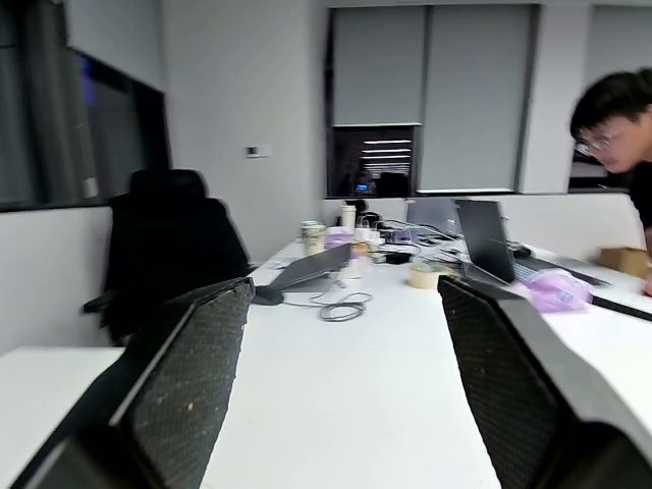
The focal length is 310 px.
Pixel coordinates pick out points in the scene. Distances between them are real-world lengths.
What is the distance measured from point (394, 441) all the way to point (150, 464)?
0.316 m

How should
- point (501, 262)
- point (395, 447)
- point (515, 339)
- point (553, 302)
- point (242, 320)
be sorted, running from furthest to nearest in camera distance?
point (501, 262)
point (553, 302)
point (395, 447)
point (242, 320)
point (515, 339)

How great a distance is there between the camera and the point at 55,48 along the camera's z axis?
138.4cm

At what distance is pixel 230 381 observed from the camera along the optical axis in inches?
3.33

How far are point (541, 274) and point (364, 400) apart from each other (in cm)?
52.0

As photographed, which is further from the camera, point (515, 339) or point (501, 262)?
point (501, 262)

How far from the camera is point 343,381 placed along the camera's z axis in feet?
1.381

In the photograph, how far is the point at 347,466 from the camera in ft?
0.951

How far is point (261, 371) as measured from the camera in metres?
0.448

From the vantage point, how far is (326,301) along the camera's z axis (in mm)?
743

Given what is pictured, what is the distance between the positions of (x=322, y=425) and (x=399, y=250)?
40.71 inches

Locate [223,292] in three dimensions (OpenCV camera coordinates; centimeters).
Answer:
(-2.9, 0.8, 8.1)

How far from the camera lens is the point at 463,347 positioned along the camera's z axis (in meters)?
0.085

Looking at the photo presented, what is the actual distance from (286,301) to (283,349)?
246 millimetres

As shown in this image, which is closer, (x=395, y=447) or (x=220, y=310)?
(x=220, y=310)

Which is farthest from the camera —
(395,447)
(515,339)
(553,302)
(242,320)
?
(553,302)

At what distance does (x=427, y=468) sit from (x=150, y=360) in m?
0.308

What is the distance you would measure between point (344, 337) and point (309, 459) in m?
0.261

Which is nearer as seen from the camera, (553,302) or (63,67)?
(553,302)

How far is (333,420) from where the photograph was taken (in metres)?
0.349

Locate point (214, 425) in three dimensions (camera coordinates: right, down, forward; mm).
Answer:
(-30, 39, 75)

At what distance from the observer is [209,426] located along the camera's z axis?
0.238 feet

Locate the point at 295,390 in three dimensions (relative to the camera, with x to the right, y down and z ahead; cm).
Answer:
(-5.3, 16.5, 40.2)
